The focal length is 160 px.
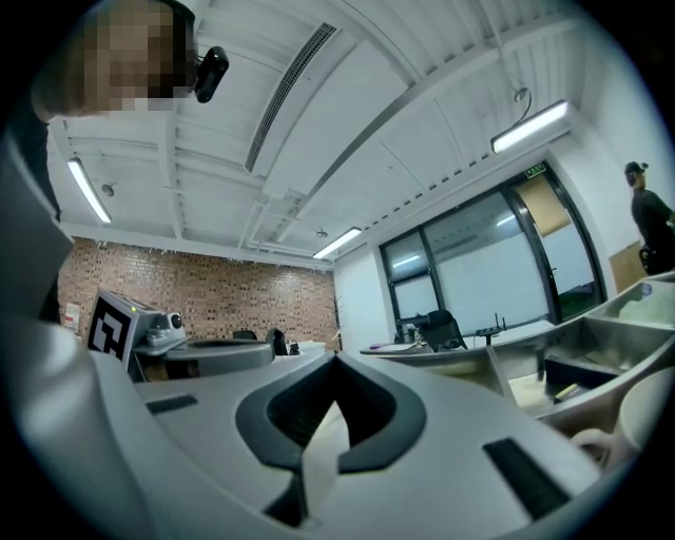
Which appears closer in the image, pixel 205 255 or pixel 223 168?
pixel 223 168

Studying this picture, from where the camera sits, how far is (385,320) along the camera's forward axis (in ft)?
9.52

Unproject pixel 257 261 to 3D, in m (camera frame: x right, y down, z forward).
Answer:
(-1.833, -0.177, 3.412)

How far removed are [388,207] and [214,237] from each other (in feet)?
11.98

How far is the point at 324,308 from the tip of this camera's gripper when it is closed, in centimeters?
401.2

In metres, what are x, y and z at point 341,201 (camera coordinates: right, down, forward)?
(0.053, -1.136, 2.583)

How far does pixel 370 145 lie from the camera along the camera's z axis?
1.43m

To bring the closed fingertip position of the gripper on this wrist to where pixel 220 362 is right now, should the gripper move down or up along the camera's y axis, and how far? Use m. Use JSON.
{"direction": "down", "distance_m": 0.025}

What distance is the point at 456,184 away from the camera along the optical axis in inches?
85.47

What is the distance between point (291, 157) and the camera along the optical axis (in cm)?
132.8

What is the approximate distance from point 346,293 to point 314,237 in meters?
1.50

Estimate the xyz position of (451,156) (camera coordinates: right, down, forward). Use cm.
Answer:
(171.6, -169.4, 180.2)

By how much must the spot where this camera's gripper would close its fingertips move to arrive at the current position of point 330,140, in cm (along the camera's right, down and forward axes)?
(-6.1, -122.1, 111.7)

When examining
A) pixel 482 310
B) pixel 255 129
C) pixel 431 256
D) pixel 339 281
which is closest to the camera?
pixel 255 129

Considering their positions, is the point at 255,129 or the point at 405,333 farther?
the point at 405,333

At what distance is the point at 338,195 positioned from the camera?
2427 millimetres

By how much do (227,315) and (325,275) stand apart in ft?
8.47

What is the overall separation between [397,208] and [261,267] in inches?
127.13

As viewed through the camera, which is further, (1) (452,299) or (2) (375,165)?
(1) (452,299)

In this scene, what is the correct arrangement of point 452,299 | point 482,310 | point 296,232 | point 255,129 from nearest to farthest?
point 255,129 → point 482,310 → point 452,299 → point 296,232

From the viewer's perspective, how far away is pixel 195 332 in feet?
7.45

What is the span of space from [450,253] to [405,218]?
1068 millimetres

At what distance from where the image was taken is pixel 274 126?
3.460ft

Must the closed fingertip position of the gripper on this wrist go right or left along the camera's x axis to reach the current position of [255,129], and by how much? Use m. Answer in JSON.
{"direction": "left", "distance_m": 0.749}

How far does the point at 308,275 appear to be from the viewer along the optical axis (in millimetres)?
4084

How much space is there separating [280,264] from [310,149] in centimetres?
284.3

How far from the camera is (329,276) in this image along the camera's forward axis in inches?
174.40
